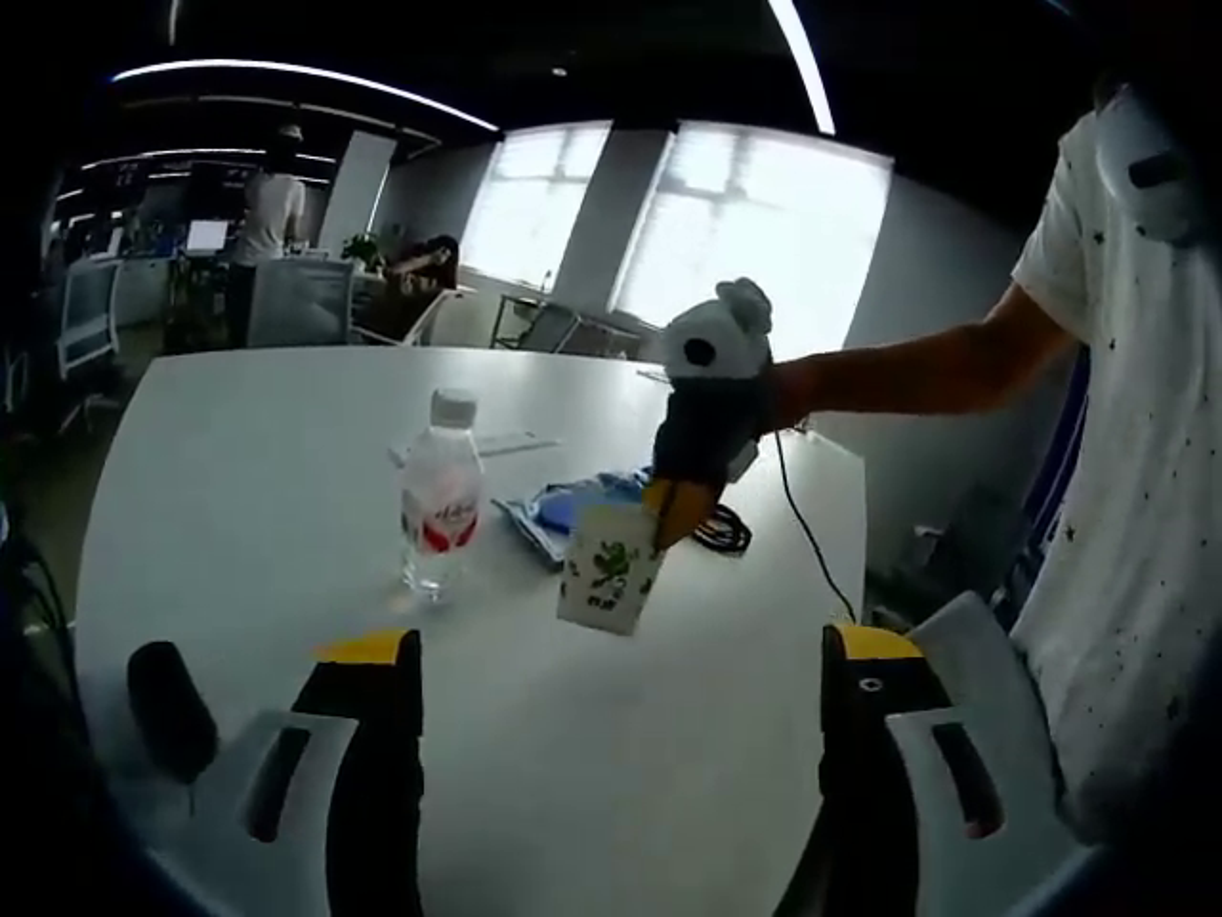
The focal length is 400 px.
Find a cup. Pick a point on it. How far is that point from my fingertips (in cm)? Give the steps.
Where the fingertips would meet: pixel (613, 610), depth: about 12.4 cm
Cup: pixel (608, 568), depth: about 24.3 cm
Forward = object depth - fingertip depth = 24.3 - 12.4 = 11.9 cm
Right of the fingertips: about -0.6 cm
Down from the fingertips: about 1.9 cm
Distance = sqrt(forward^2 + right^2 + down^2) = sqrt(11.9^2 + (-0.6)^2 + 1.9^2) = 12.1 cm
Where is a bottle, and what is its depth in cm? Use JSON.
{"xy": [442, 499], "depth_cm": 25.4}
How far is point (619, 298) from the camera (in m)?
2.999
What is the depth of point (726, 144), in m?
2.307
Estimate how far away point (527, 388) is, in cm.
94.3
